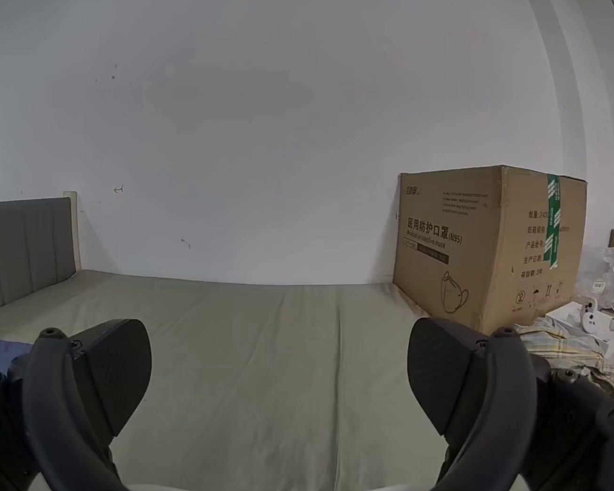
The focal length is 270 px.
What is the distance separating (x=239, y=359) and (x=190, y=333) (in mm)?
177

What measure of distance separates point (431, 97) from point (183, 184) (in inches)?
47.34

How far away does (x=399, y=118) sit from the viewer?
1066 millimetres

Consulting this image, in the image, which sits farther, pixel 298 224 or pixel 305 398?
pixel 298 224

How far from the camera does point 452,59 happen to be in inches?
40.14

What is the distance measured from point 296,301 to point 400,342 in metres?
0.41

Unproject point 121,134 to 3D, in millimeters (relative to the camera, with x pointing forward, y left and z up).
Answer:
(914, 818, 466)

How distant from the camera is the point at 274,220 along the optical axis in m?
1.09

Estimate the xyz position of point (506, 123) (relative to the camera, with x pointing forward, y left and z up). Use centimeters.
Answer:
(112.7, -114.0, 61.4)

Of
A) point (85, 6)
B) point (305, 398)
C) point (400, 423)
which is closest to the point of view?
point (400, 423)

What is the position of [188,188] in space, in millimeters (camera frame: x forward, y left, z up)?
(1015, 489, 227)

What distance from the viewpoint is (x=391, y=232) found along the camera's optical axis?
117.8 cm

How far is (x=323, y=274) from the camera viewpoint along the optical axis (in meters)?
1.17

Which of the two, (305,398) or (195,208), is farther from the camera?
(195,208)

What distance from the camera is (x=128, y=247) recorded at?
1024 mm

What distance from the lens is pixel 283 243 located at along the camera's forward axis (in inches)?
43.96

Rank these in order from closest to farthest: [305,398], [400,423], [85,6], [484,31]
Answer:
[400,423], [305,398], [85,6], [484,31]

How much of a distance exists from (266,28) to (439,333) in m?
1.29

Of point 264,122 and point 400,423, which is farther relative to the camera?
point 264,122

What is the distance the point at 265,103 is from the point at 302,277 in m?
0.75

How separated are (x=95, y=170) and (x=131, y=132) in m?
0.26

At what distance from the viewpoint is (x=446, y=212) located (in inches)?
31.61

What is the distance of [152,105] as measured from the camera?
2.989 feet
